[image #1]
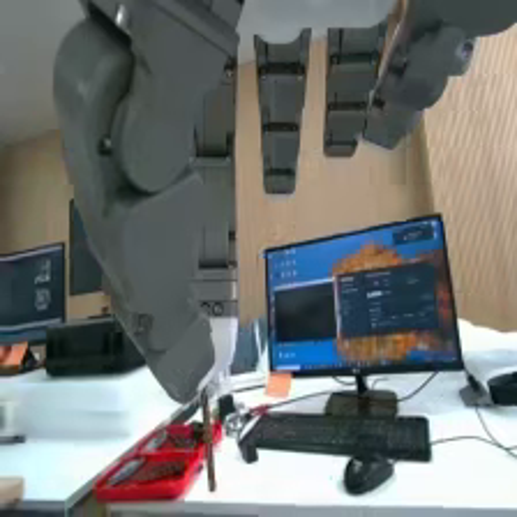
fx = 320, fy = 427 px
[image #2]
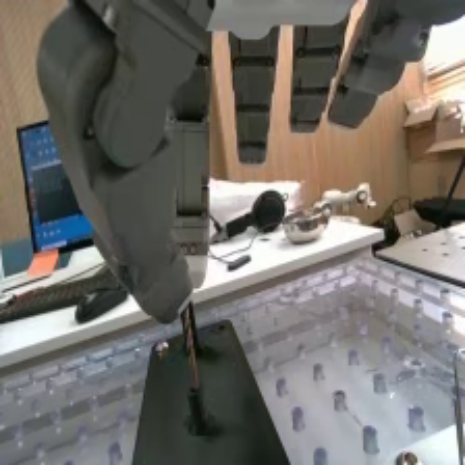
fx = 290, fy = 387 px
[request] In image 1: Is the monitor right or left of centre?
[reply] right
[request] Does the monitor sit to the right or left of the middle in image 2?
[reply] left
